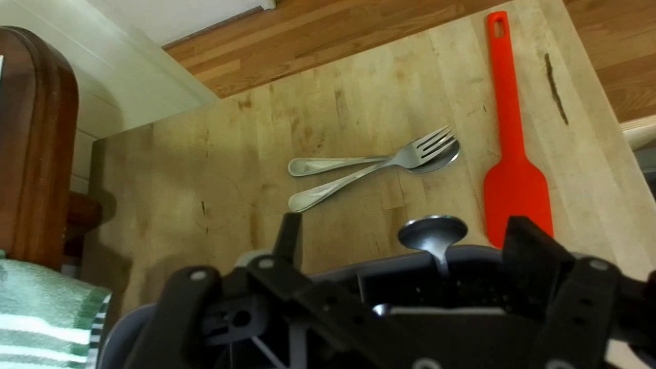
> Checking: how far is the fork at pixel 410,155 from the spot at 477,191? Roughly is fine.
0.08 m.
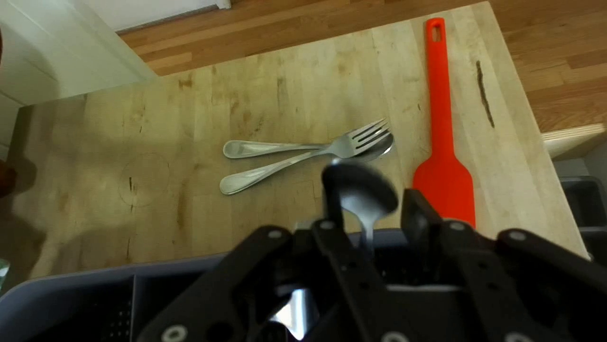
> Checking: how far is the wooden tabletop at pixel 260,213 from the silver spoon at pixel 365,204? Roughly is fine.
0.23 m.
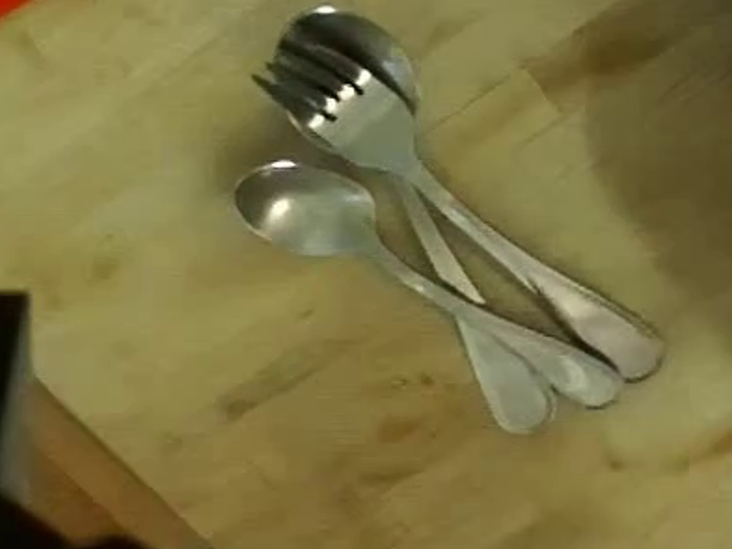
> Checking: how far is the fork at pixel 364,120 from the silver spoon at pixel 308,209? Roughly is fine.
0.03 m.
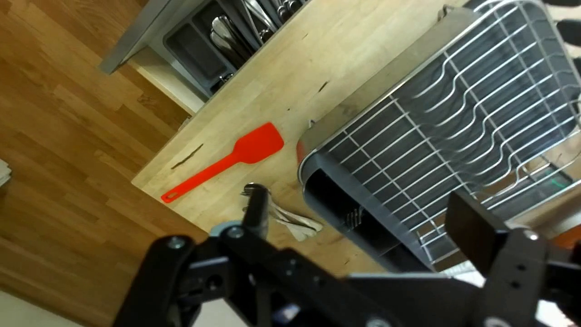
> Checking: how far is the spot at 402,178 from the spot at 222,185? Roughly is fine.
0.32 m.
